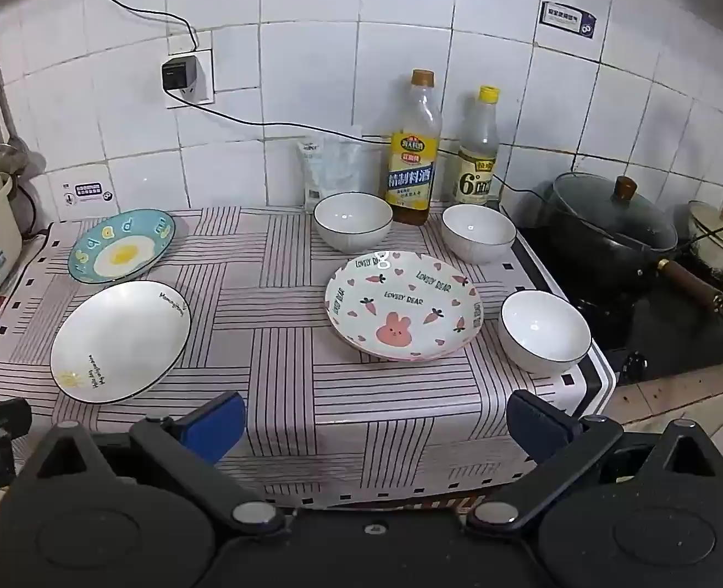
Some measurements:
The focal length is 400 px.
Input: From the camera, how far is the point at (314, 328)?
Options: 0.151 meters | 0.498 meters | 0.274 meters | 0.083 meters
Output: 0.498 meters
Input: Tell me how far into the scene the point at (668, 359) sits, measured from the camera.
Options: 0.289 meters | 0.607 meters
Output: 0.607 meters
Input: For my depth test, please say which of the point at (527, 232) and the point at (132, 151) is the farther object.
Options: the point at (527, 232) | the point at (132, 151)
Output: the point at (527, 232)
Input: In the actual world, the point at (527, 232) is how far from the point at (318, 13)?
Options: 2.463 meters | 5.245 meters | 1.157 meters | 0.543 meters
Output: 0.543 meters
Input: For this image, determine the depth of the point at (78, 55).
Options: 0.467 meters | 0.308 meters | 0.203 meters | 0.134 meters
Output: 0.467 meters
Input: What's the camera's distance to the point at (318, 13)?
Options: 1.737 meters | 0.511 meters | 0.277 meters | 0.942 meters
Output: 0.511 meters
